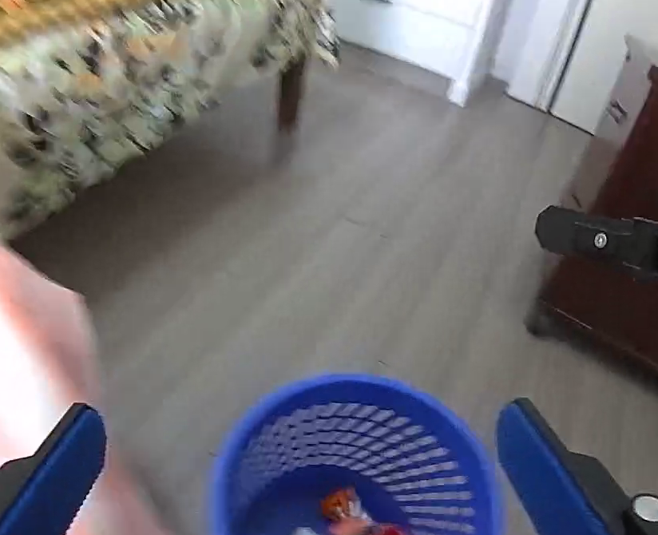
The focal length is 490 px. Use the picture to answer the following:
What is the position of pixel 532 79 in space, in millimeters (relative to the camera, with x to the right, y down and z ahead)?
(854, -782, 1814)

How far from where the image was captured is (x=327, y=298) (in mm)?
896

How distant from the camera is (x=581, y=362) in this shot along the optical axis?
0.882 m

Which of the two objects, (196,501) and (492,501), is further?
(196,501)

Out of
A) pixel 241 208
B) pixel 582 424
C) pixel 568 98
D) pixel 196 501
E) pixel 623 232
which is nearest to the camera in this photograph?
pixel 623 232

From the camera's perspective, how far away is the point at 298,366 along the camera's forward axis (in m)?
0.776

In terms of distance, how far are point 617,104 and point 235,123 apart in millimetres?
976

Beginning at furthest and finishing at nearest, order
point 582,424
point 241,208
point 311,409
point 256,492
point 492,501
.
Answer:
point 241,208 → point 582,424 → point 256,492 → point 311,409 → point 492,501

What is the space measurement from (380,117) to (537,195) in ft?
1.775

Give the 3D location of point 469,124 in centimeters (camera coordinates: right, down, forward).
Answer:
(49.2, -49.9, 161.3)

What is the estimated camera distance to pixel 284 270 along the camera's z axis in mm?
928

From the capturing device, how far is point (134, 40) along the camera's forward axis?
2.101ft

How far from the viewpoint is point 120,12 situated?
61.2 centimetres

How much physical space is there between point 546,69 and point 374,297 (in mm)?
1459

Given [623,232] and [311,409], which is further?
[311,409]

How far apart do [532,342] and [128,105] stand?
33.07 inches

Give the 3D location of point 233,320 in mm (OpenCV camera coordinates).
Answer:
(-162, 90, 819)

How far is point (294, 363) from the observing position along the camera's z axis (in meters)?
0.777

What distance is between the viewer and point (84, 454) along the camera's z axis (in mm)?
93

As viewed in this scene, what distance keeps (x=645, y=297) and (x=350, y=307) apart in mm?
556

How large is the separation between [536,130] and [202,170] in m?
1.285

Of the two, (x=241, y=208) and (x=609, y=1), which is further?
(x=609, y=1)

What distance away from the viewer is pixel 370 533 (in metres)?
0.509
